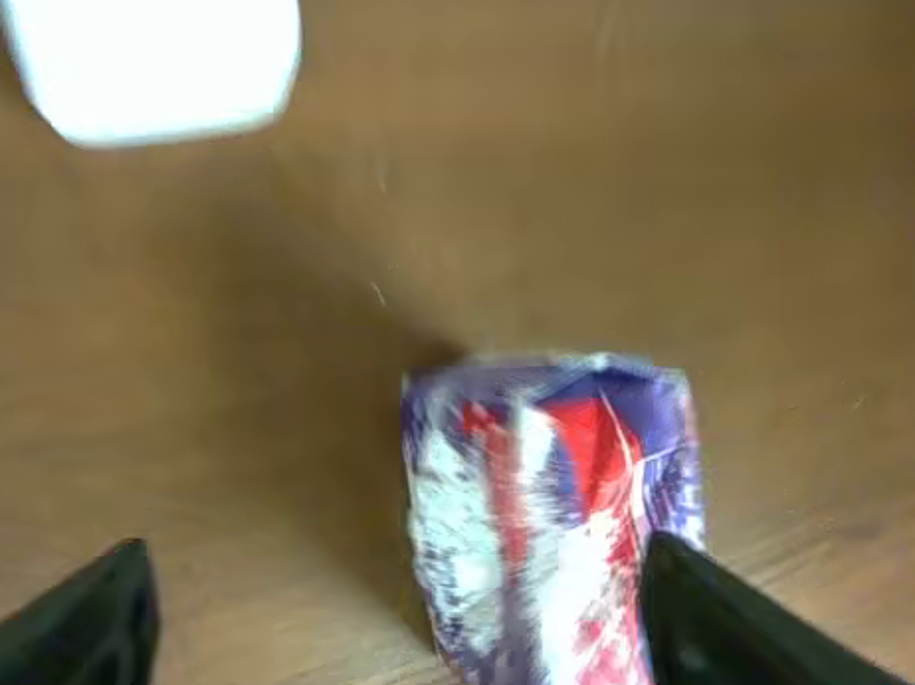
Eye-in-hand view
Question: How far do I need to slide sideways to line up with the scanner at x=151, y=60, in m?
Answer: 0.083 metres left

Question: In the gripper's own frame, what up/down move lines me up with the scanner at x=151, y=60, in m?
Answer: 0.063 metres up

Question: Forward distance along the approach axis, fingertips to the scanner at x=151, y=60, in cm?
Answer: 16.2 centimetres

